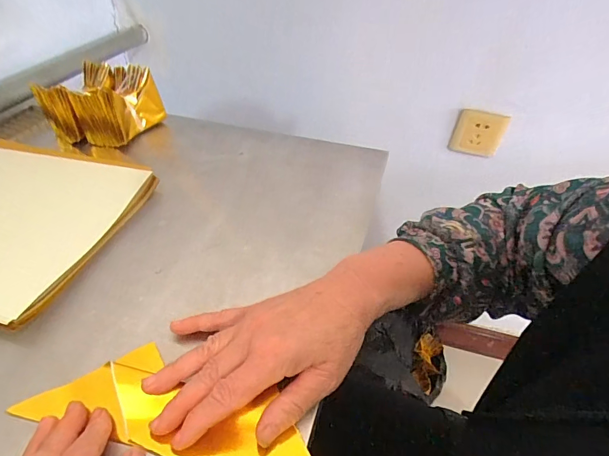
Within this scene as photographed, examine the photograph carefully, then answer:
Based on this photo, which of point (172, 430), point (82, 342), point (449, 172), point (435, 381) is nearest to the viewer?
point (172, 430)

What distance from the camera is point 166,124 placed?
57.7cm

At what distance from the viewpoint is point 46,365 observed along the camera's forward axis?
30.3 centimetres

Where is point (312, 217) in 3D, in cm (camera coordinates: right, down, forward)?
(0.9, -1.2, 44.0)

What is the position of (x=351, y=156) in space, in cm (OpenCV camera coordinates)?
(6.4, -9.8, 53.1)

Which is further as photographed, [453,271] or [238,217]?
[238,217]

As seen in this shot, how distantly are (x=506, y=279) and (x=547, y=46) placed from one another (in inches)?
17.05

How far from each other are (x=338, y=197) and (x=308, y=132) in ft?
1.267

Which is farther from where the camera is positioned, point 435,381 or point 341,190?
point 435,381

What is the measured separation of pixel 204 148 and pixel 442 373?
34.94 inches

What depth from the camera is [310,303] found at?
0.941 feet

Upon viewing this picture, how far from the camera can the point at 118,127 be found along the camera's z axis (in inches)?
19.89

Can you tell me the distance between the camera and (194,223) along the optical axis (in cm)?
42.6

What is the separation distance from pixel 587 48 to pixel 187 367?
28.58 inches

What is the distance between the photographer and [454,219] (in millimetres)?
345

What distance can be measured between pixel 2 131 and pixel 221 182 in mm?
372

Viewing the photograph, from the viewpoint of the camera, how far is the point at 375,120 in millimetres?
738

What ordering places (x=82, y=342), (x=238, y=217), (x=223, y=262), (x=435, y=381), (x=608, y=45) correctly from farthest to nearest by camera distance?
(x=435, y=381) > (x=608, y=45) > (x=238, y=217) > (x=223, y=262) > (x=82, y=342)

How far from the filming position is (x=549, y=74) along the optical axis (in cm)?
64.8

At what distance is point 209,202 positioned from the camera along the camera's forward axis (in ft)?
1.479

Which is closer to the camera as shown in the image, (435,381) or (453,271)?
(453,271)

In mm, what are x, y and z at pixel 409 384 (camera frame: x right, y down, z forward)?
(272, 409, 1002)

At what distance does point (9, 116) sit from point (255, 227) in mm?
474
